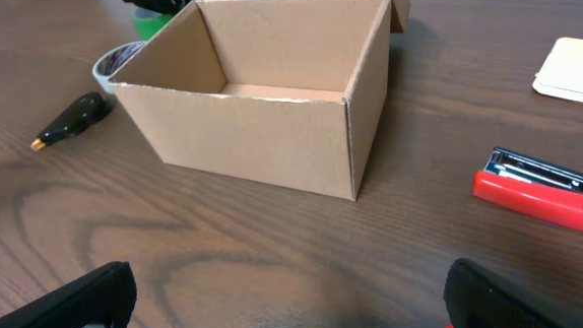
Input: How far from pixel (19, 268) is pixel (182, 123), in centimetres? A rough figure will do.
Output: Roughly 19 cm.
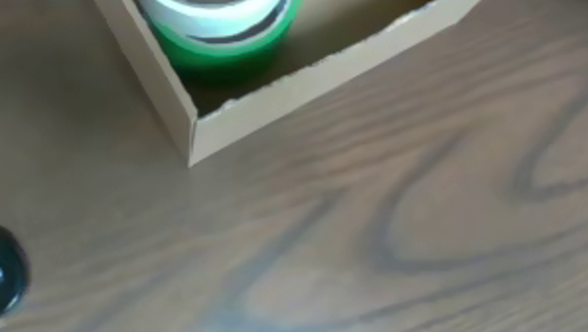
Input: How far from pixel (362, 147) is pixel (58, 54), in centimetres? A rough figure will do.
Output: Roughly 19 cm.
